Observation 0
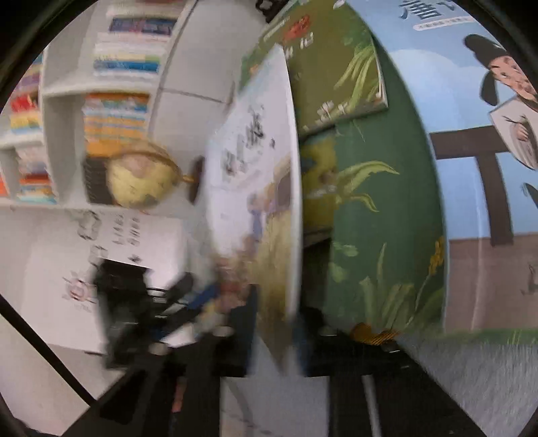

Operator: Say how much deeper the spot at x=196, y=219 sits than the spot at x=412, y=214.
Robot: 0.433 meters
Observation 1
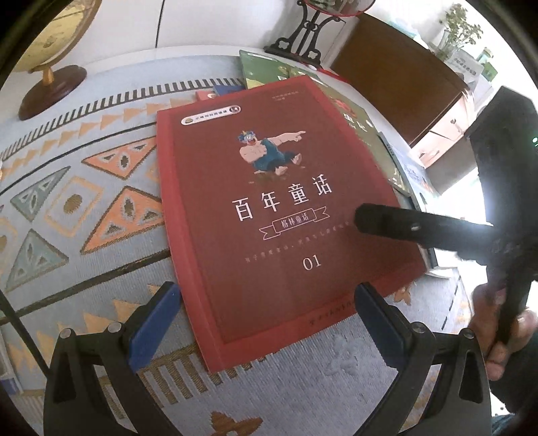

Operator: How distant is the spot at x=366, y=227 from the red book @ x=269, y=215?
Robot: 0.063 meters
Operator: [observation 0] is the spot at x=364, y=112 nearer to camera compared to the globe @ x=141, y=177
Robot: Yes
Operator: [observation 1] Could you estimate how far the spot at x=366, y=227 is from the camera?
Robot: 0.117 meters
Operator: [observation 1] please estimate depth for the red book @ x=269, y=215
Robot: 0.136 meters
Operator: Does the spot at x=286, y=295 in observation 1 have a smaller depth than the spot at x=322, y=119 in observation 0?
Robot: No
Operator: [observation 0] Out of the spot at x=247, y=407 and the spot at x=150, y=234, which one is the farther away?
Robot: The spot at x=150, y=234
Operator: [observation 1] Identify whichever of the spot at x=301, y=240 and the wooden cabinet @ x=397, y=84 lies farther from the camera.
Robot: The wooden cabinet @ x=397, y=84
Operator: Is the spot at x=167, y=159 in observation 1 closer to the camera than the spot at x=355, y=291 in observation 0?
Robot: No
